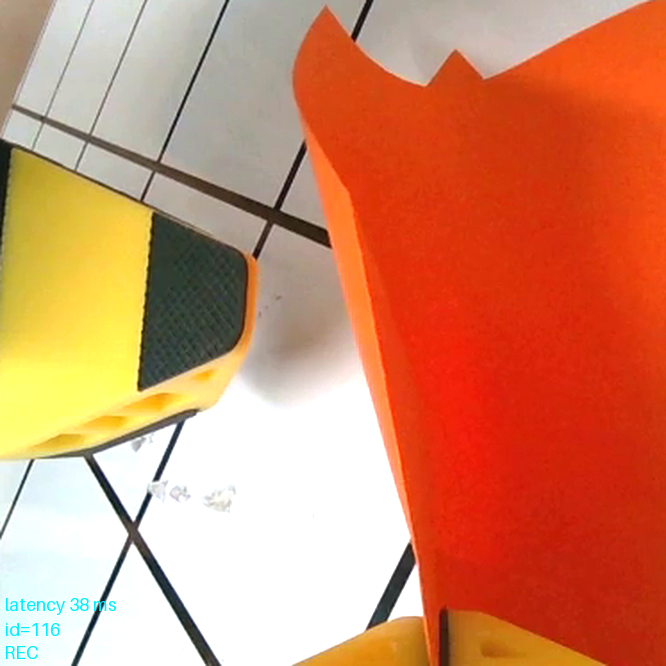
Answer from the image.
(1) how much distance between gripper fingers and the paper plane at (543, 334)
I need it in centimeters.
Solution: ~5.3 cm
